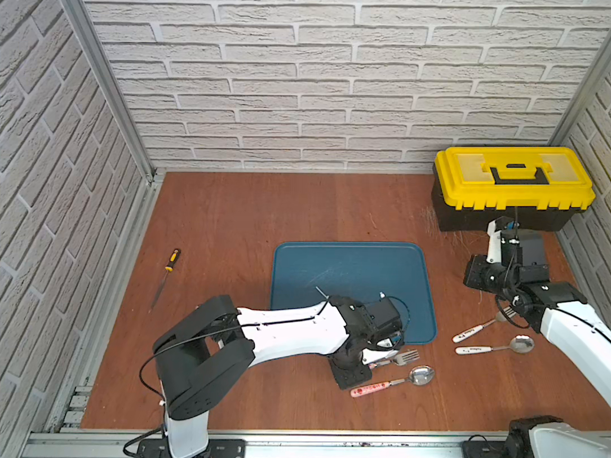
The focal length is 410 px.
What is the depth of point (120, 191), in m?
1.116
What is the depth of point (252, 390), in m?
0.845
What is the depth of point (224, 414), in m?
0.816
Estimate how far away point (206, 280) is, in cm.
100.2
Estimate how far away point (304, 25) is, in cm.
92.2
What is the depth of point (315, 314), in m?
0.585
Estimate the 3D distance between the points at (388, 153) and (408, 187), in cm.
11.9
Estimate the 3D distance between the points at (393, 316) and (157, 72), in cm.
81.3
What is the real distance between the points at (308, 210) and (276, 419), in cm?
54.0
